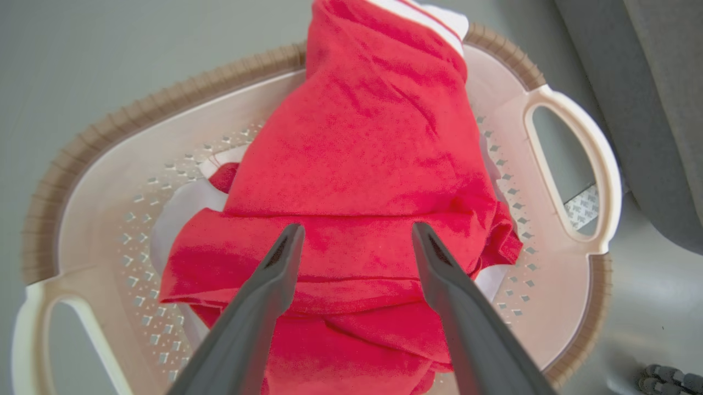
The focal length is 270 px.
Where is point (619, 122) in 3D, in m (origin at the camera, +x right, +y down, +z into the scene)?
(0.323, -0.105, 0.307)

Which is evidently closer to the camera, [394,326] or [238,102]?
[394,326]

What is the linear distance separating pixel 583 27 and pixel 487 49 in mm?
250

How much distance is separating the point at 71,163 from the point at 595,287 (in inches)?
11.72

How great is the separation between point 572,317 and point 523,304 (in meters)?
0.033

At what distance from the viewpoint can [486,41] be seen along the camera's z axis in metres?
0.160

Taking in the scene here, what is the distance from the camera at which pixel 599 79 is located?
0.306 metres

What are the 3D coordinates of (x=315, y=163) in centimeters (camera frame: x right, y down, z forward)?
(-2.1, -2.6, 15.3)

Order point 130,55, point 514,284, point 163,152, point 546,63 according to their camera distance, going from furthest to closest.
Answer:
1. point 546,63
2. point 130,55
3. point 514,284
4. point 163,152

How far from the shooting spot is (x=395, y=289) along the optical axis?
0.138 metres

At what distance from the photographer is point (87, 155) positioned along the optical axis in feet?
0.427

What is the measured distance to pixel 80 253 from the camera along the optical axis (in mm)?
135

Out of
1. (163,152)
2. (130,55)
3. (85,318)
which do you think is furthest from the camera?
(130,55)

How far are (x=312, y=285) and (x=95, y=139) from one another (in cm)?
13.2

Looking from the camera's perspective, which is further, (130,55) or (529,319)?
(130,55)

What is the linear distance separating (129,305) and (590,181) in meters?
0.509

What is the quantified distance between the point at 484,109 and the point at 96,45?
1.138 feet

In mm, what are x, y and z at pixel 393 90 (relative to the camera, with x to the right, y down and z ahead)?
(23, -65, 146)

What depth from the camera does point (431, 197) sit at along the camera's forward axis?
16.0cm

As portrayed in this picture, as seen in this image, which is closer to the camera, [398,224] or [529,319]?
[398,224]

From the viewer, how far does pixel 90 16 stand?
0.232m

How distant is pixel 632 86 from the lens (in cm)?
27.0

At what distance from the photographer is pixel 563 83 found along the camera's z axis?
34.4 cm
